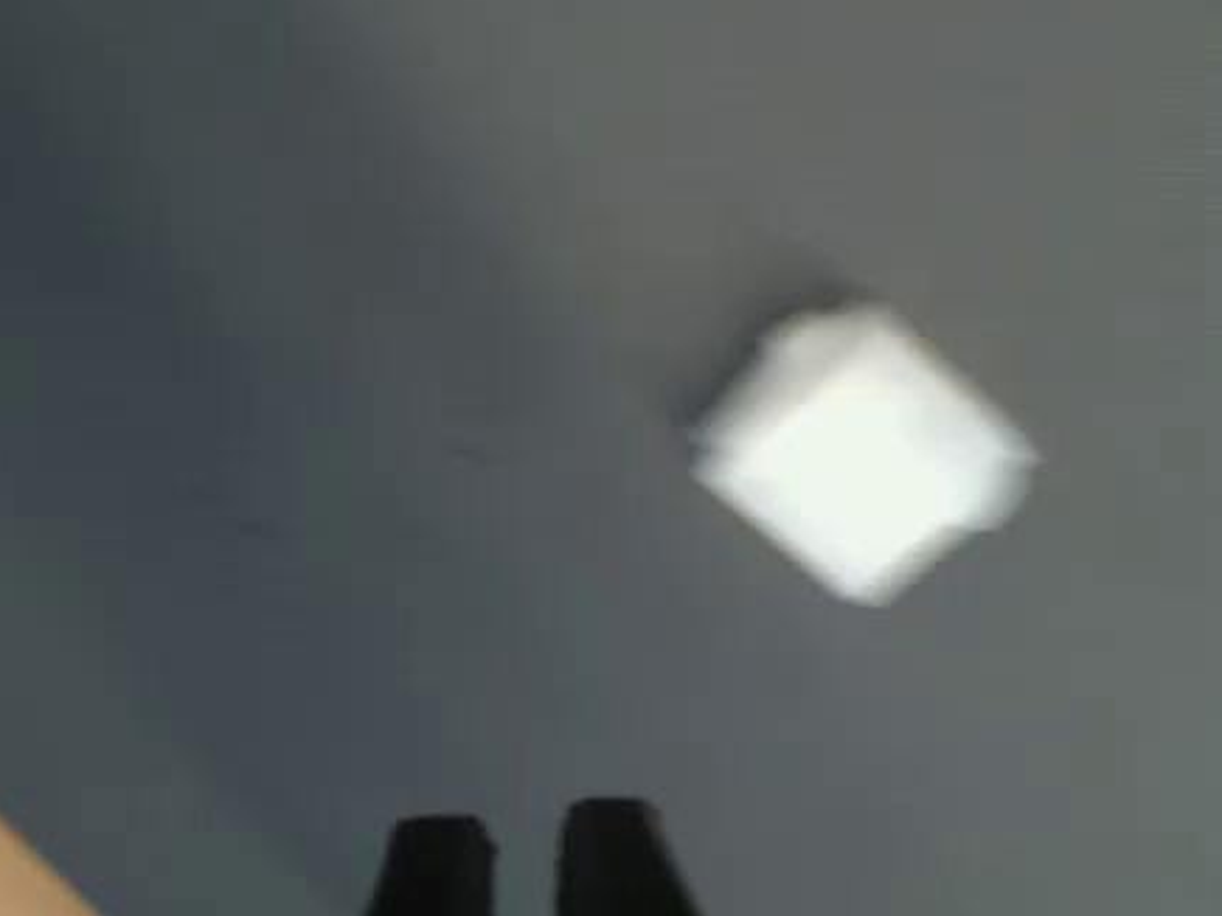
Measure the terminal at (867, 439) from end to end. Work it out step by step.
Real span ≈ 2.7 cm
Opposite edges: (772, 544), (943, 358)
Span in pixels = sqrt((943 - 772)^2 + (544 - 358)^2) = 253 px
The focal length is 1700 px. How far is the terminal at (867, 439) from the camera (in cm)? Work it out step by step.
Depth = focal length * real span / span in pixels = 1700 * 2.7 / 253 = 18.1 cm
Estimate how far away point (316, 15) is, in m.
0.16
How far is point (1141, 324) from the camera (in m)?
0.18
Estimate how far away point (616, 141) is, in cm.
17.2
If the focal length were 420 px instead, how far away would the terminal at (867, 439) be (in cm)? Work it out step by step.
Depth = focal length * real span / span in pixels = 420 * 2.7 / 253 = 4.5 cm
